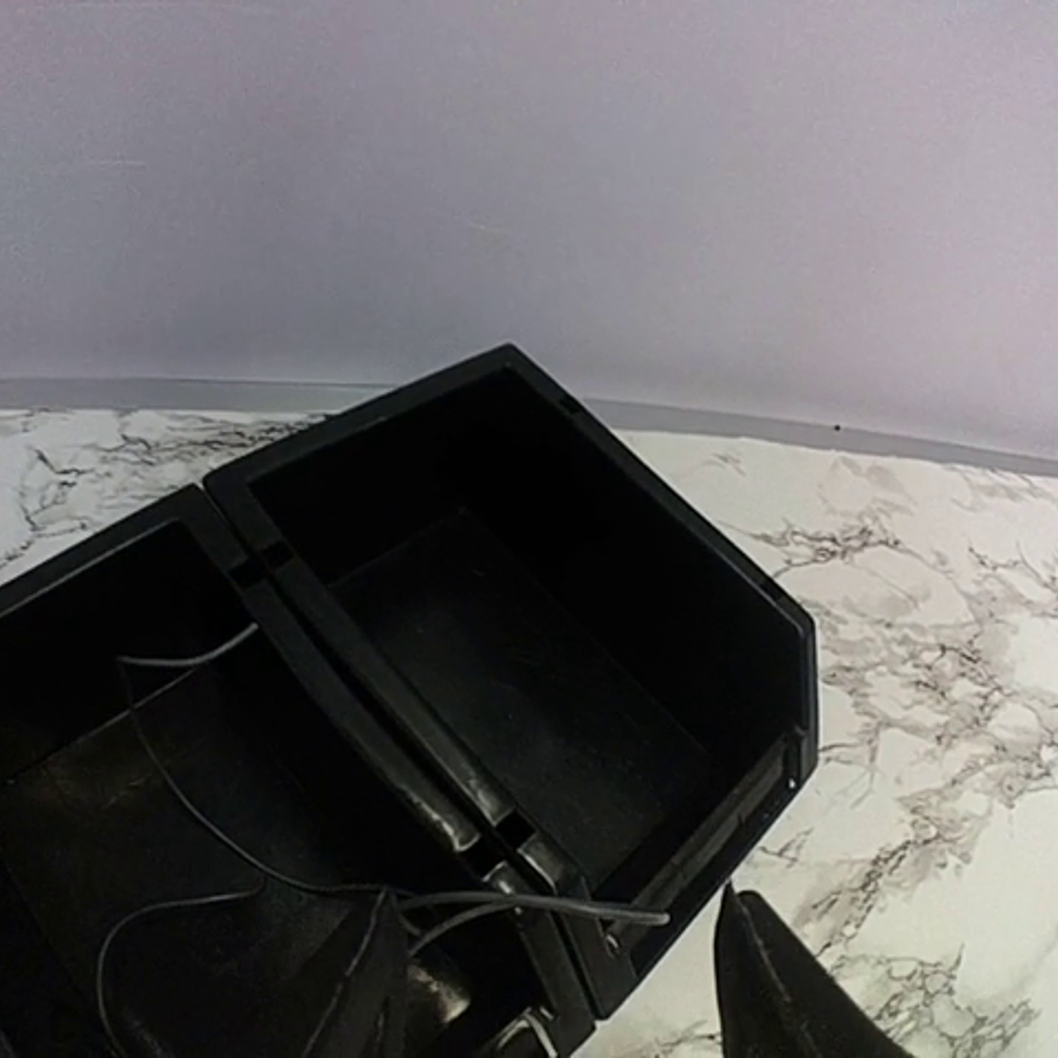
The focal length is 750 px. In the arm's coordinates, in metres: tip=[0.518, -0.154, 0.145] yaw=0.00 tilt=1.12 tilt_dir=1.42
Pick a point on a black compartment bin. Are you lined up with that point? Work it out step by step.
Black compartment bin: at (580, 660)
Where the gripper would land, going straight down: (434, 989)
Offset right in the picture ≈ 0.048 m
Offset up in the picture ≈ 0.123 m
Picture right, in the arm's axes = (cos(yaw), sin(yaw)) = (cos(0.00), sin(0.00)) = (1.000, 0.000)
Picture up, in the arm's axes = (-sin(yaw), cos(yaw)) = (0.000, 1.000)
Move = offset right × picture right + offset up × picture up = 0.048 × (1.000, 0.000) + 0.123 × (0.000, 1.000) = (0.048, 0.123) m
Goal = tip + move = (0.518, -0.154) + (0.048, 0.123) = (0.566, -0.031) m
Distance to move = √(0.048² + 0.123²) = 0.132 m
Lined up (within 0.02 m)? 0.132 ≥ 0.02, so no
